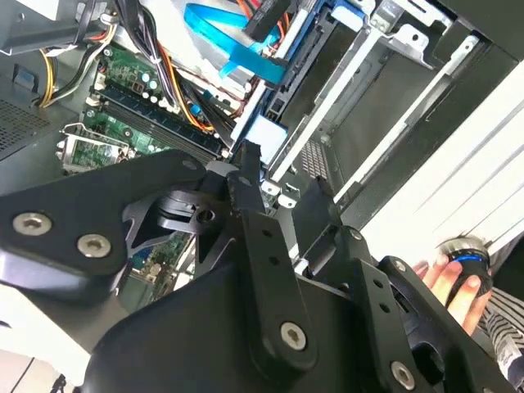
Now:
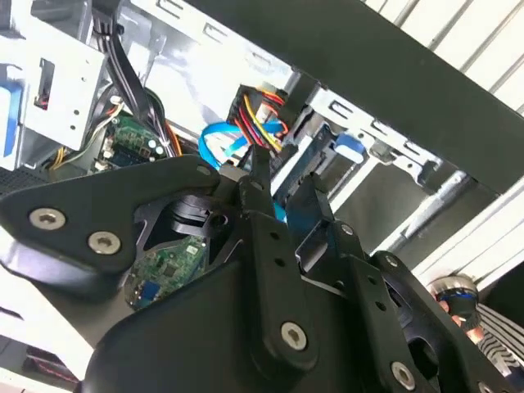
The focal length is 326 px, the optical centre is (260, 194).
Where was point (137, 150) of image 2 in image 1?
[131, 86]
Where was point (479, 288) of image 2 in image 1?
[490, 252]
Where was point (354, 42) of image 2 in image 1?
out of view
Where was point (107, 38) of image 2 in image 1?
out of view
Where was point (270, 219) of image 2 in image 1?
on the gripper
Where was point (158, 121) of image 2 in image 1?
[149, 35]
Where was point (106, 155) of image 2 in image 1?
[97, 87]
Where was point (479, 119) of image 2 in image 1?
out of view
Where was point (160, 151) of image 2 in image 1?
[154, 86]
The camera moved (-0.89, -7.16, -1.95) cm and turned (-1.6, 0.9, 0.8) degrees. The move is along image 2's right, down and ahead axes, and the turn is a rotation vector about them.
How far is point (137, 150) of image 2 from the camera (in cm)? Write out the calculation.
In image 1: (131, 86)
Lens distortion: small
Corrected for the turn = (131, 86) rotated by (1.6, -0.9, -0.8) degrees = (122, 77)
Disparity in y = 77 - 150 = -73 px
Pixels from centre = 77 - 194 = -117 px
Depth = (focal length × move down - pixels from centre × move ahead) / disparity = (326 × (-7.16) - (-117) × (-1.95)) / (-73) = (-2334.16 - 228.15) / (-73) = -2562.31 / (-73) = 35.1 cm
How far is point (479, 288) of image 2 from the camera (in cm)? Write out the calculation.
In image 1: (490, 252)
Lens distortion: small
Corrected for the turn = (490, 252) rotated by (1.6, -0.9, -0.8) degrees = (482, 239)
Disparity in y = 239 - 288 = -49 px
Pixels from centre = 239 - 194 = 45 px
Depth = (focal length × move down - pixels from centre × move ahead) / disparity = (326 × (-7.16) - 45 × (-1.95)) / (-49) = (-2334.16 - (-87.75)) / (-49) = -2246.41 / (-49) = 45.8 cm
